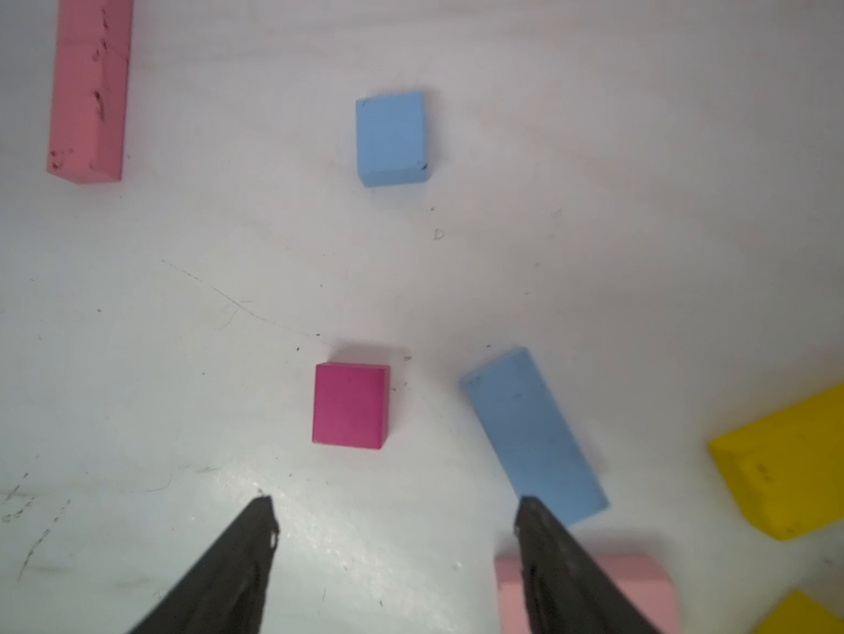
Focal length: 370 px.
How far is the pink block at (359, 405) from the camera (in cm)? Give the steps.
Actual span ≈ 2.9 cm
Opposite edges: (314, 403), (388, 407)
Apparent span = sqrt((388 - 314)^2 + (407 - 403)^2) = 74 px
Distance from the camera = focal length * actual span / apparent span = 370 * 2.9 / 74 = 14.5 cm
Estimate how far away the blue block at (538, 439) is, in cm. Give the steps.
Actual span ≈ 2.8 cm
Opposite edges: (500, 461), (567, 424)
Apparent span = sqrt((567 - 500)^2 + (461 - 424)^2) = 77 px
Distance from the camera = focal length * actual span / apparent span = 370 * 2.8 / 77 = 13.5 cm
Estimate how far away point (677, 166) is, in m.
0.146
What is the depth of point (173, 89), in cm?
18.2
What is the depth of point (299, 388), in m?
0.165
